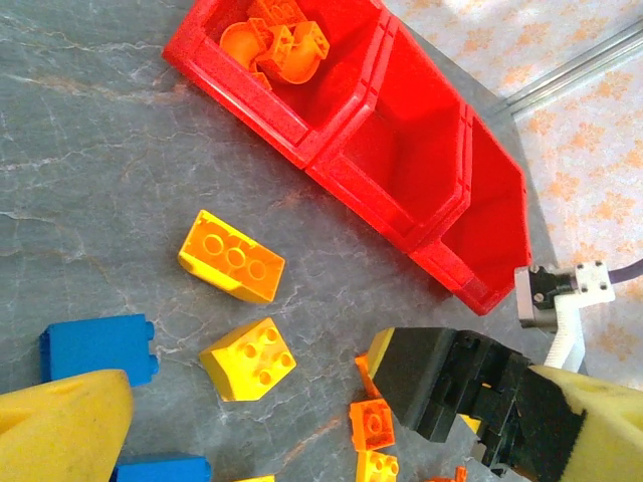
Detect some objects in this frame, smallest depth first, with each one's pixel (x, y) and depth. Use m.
- blue toy brick: [67, 349]; 0.162 m
- yellow toy brick: [247, 363]; 0.204 m
- yellow toy brick: [213, 251]; 0.234 m
- orange curved toy piece: [243, 41]; 0.315 m
- orange curved toy piece: [293, 58]; 0.334 m
- orange toy brick: [310, 46]; 0.345 m
- red plastic bin: [378, 125]; 0.430 m

